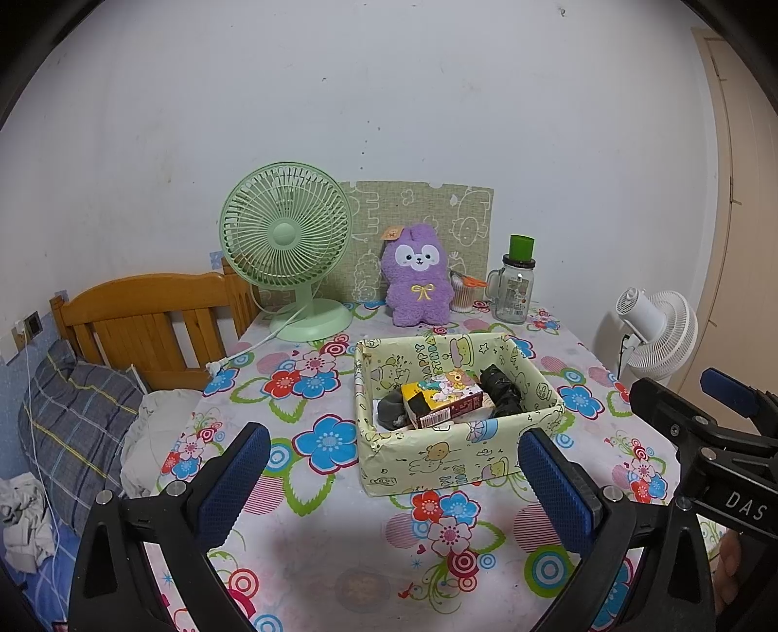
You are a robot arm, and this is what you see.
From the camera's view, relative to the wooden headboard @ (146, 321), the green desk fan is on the right.
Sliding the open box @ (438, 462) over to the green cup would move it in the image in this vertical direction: up.
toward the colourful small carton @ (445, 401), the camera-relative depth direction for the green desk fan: closer
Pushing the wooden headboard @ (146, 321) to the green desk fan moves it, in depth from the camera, closer
